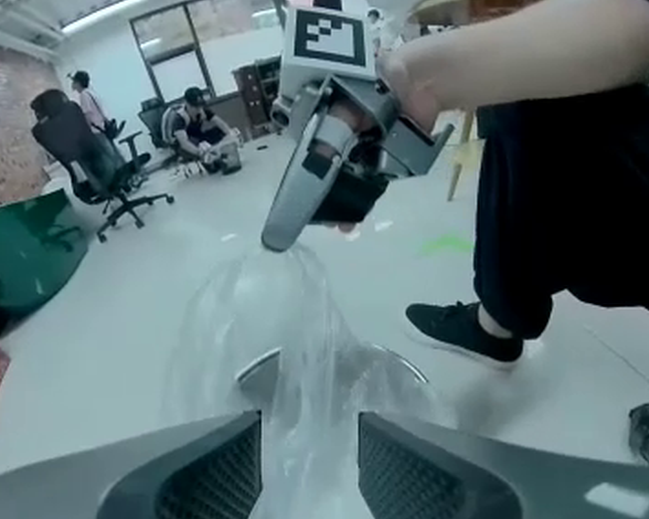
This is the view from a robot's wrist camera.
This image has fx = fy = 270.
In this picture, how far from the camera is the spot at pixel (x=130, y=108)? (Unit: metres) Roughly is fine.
The camera is 3.77 m from the spot at pixel (x=130, y=108).
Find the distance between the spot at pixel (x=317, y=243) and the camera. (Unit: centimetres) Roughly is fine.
The camera is 110 cm from the spot at pixel (x=317, y=243).
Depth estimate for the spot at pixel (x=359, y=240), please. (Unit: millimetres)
Its depth is about 1065 mm.
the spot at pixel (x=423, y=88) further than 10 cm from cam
yes
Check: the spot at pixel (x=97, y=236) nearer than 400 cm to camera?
yes
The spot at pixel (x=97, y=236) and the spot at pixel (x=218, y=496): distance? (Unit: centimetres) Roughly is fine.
Just about 273 cm.
